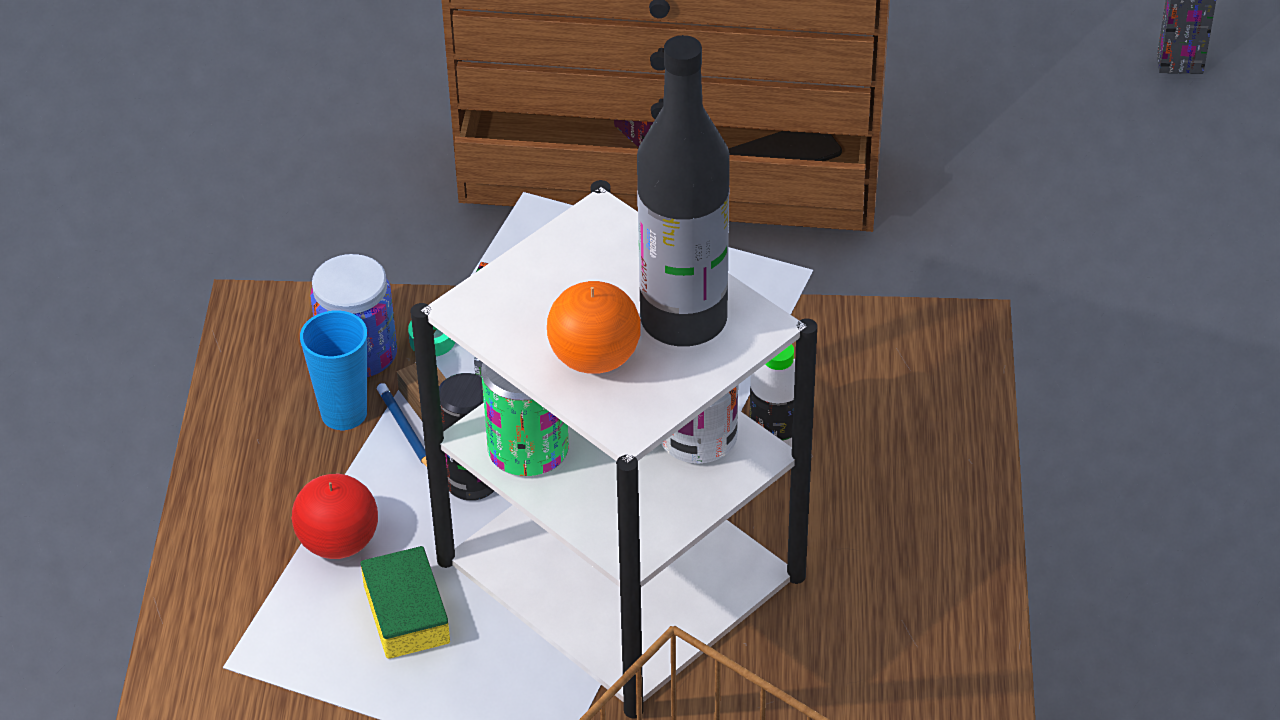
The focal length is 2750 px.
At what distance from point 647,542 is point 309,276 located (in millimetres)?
1539

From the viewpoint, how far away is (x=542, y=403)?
2327mm

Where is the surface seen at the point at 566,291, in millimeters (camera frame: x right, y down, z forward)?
(-62, -58, 2320)

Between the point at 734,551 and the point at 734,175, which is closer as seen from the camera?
the point at 734,551

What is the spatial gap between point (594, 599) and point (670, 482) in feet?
0.60

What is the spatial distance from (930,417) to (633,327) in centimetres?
55.3

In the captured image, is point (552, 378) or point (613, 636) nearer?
point (552, 378)

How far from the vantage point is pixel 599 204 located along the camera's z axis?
2489mm

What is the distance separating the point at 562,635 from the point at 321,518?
0.25 m

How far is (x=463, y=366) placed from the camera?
2825 mm

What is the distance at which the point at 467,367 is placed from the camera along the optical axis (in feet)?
9.26

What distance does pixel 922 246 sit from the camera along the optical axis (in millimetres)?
3895

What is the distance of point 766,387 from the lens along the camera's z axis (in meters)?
2.68

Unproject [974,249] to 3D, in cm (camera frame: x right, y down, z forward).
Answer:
(47.2, -15.6, 388.9)

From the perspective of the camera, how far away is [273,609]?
2609 mm

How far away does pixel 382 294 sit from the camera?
2756 mm

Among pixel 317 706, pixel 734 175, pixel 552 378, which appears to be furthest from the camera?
pixel 734 175
